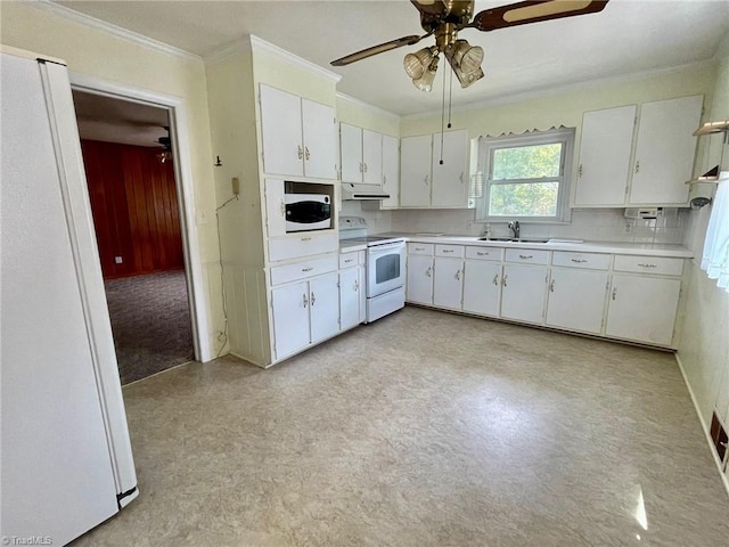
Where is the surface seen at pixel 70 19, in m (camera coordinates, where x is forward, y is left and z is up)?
(2.08, 1.79, 1.54)

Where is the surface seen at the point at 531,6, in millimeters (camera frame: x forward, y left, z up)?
(1354, -657, 1052)

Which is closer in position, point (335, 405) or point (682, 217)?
point (335, 405)

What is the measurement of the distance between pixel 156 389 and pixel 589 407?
3.11 meters

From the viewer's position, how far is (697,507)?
5.06 feet

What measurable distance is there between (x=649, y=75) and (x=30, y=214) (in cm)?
451

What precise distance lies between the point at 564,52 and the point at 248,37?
2404mm

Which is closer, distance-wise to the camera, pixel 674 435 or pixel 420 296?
pixel 674 435

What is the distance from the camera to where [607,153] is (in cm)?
340

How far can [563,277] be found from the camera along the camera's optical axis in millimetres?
3457

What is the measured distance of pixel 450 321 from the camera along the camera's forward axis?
4016mm

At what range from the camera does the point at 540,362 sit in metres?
2.97

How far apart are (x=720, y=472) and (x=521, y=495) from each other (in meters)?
1.06

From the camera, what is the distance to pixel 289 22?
2225 mm

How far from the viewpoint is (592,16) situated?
85.1 inches

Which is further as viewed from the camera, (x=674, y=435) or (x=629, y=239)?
(x=629, y=239)

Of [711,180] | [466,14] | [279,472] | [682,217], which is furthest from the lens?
[682,217]

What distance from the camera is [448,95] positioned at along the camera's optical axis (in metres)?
3.73

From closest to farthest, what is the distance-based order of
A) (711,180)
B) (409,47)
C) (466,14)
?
(466,14), (711,180), (409,47)

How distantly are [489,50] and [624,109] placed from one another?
162 centimetres

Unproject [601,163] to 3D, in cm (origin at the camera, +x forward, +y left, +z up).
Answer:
(343, -237, 110)

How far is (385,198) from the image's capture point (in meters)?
4.46

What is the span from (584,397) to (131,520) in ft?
9.07
